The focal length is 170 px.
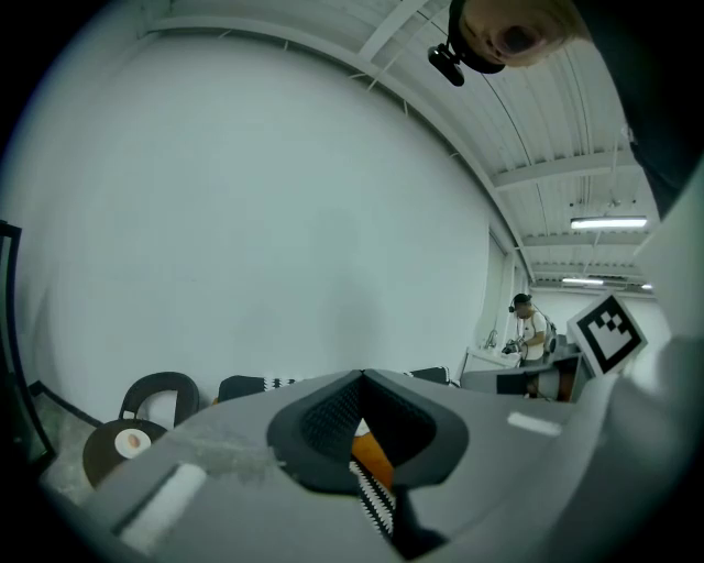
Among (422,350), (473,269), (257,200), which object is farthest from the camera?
(473,269)

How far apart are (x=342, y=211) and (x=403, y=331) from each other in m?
0.776

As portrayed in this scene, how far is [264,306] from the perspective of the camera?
2.045 feet

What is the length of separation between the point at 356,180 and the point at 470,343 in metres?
1.814

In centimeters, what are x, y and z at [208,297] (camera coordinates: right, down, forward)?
(-57.7, 4.7, 51.4)

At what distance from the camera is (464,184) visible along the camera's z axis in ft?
4.703

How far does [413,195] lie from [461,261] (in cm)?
74.6

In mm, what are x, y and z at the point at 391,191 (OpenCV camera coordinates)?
(204, -575, 929)

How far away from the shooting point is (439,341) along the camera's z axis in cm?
119.9

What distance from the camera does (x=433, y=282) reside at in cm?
113.2

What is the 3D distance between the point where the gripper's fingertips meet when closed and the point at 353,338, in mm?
750

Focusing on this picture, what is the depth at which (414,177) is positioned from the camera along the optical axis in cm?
103.3

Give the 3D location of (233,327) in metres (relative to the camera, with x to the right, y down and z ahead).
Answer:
(-0.494, 0.167, 0.562)

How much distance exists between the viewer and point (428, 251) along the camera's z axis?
1096 mm

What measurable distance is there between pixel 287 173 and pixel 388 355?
1109 millimetres

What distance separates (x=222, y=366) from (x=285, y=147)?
1.022 meters

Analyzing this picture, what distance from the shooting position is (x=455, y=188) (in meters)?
1.324

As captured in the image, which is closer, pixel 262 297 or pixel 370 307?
pixel 262 297

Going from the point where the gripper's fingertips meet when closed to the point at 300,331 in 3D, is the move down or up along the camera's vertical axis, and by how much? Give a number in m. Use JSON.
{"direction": "down", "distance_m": 0.151}

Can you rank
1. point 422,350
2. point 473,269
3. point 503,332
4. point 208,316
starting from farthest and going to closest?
point 503,332
point 473,269
point 422,350
point 208,316

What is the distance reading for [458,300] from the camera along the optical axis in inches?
51.77

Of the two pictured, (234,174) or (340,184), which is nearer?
(234,174)

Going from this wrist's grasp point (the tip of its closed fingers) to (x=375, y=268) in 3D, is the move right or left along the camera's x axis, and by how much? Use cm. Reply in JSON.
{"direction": "right", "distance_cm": 8.8}

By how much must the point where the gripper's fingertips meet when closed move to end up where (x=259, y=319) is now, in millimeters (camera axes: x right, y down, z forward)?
(-411, 86, 502)

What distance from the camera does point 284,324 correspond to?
663 mm

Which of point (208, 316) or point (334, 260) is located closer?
point (208, 316)

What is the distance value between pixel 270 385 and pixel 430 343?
3.495 feet
